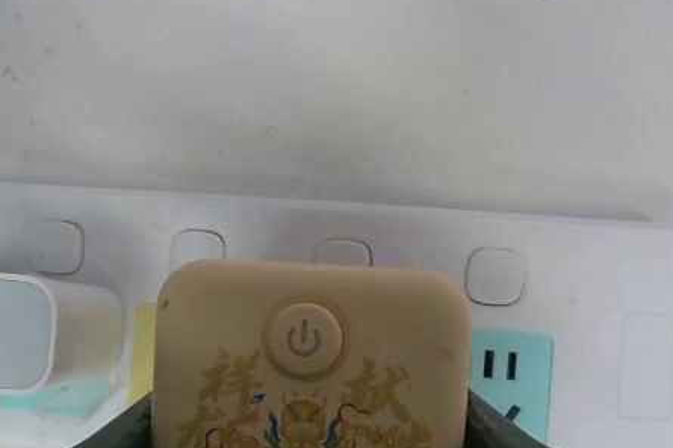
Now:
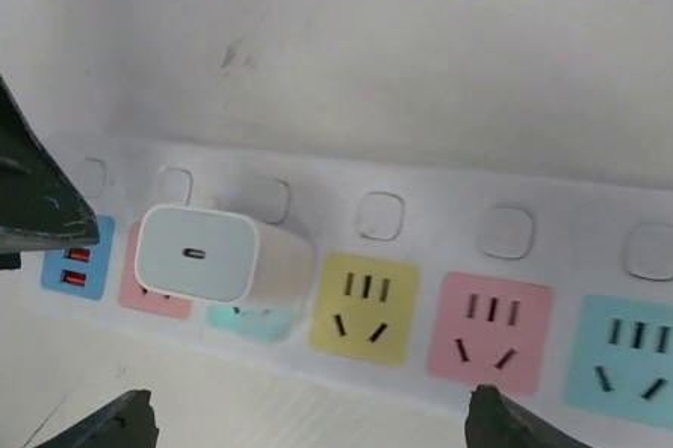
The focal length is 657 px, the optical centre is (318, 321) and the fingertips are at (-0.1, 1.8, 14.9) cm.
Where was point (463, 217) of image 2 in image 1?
[295, 253]
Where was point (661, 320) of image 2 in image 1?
[508, 346]
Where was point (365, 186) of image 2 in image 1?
[176, 223]
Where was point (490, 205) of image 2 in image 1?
[323, 237]
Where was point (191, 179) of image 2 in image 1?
out of view
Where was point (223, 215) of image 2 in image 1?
[2, 278]
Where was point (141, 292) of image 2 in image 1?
out of view
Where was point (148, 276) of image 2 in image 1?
out of view
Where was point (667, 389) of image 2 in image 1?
[521, 416]
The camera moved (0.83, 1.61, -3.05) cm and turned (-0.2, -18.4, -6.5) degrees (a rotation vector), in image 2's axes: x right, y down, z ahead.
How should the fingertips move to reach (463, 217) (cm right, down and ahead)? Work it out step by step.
Same point in image 1: (295, 253)
Lens distortion: small
With the camera's turn undone = (295, 253) rotated by (0.2, 18.4, 6.5) degrees = (519, 258)
Shift in x = 519 − 463 = 56 px
Pixels from centre = 519 − 318 = 201 px
Depth = (focal length × move right − pixels from centre × move ahead) / shift = (657 × 0.83 − 201 × (-3.05)) / 56 = (545.31 − (-613.05)) / 56 = 1158.36 / 56 = 20.7 cm
Right of the camera = (x − centre x) × depth / focal length = (463 − 318) × 20.7 / 657 = 4.6 cm
Down from the camera = (y − centre y) × depth / focal length = (217 − 321) × 20.7 / 657 = -3.3 cm
Offset = (right, down, depth) − fingertips = (4.6, -3.3, 20.7) − (-0.1, 1.8, 14.9) = (4.7, -5.1, 5.8) cm
Between the fingers? no
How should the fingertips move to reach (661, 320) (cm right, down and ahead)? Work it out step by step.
Same point in image 1: (508, 346)
Lens distortion: small
With the camera's turn undone = (508, 346) rotated by (0.2, 18.4, 6.5) degrees = (764, 386)
Shift in x = 764 − 661 = 103 px
Pixels from centre = 764 − 318 = 446 px
Depth = (focal length × move right − pixels from centre × move ahead) / shift = (657 × 0.83 − 446 × (-3.05)) / 103 = (545.31 − (-1360.3)) / 103 = 1905.61 / 103 = 18.5 cm
Right of the camera = (x − centre x) × depth / focal length = (661 − 318) × 18.5 / 657 = 9.7 cm
Down from the camera = (y − centre y) × depth / focal length = (320 − 321) × 18.5 / 657 = 0.0 cm
Offset = (right, down, depth) − fingertips = (9.7, 0.0, 18.5) − (-0.1, 1.8, 14.9) = (9.8, -1.8, 3.6) cm
Between the fingers? no
